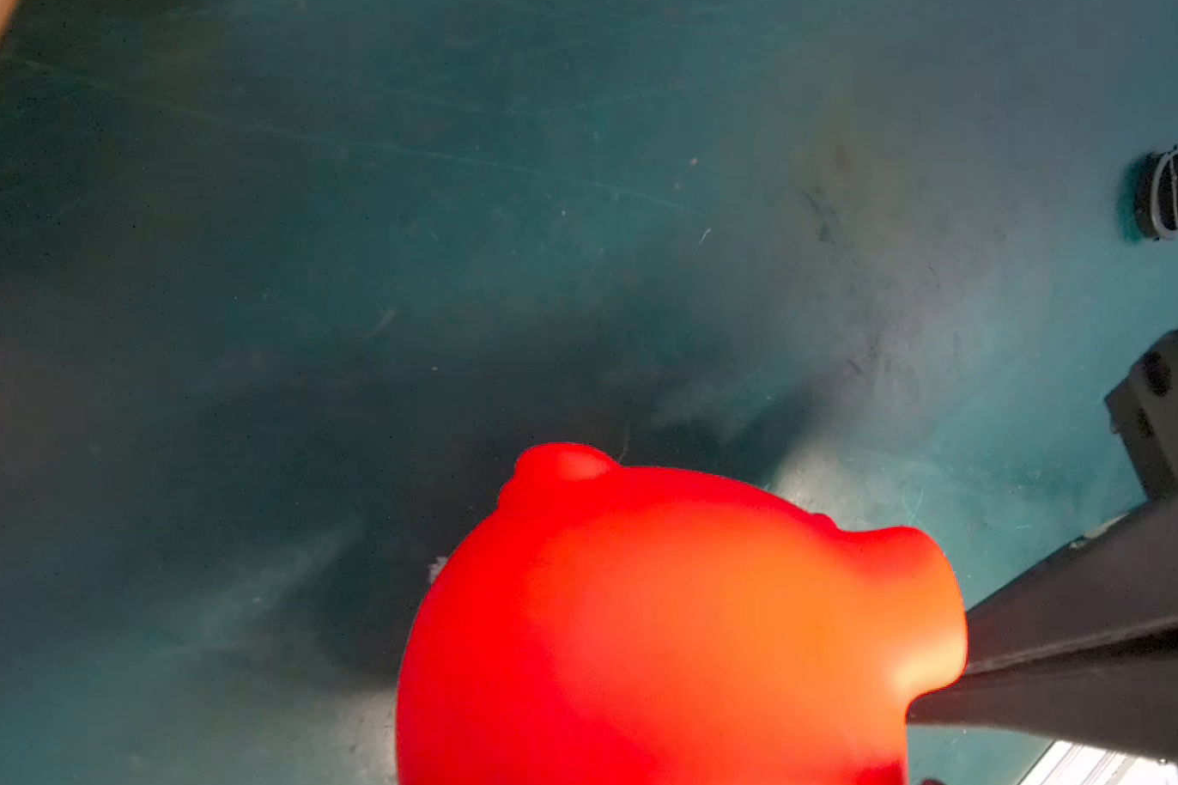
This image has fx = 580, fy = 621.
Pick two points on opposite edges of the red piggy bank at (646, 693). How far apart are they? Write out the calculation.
True size ≈ 9.0 cm
Opposite edges: (399, 693), (919, 693)
Size in the image = 919 − 399 = 520 px
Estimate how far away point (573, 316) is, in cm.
15.2
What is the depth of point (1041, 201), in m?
0.218
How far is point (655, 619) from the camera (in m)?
0.091
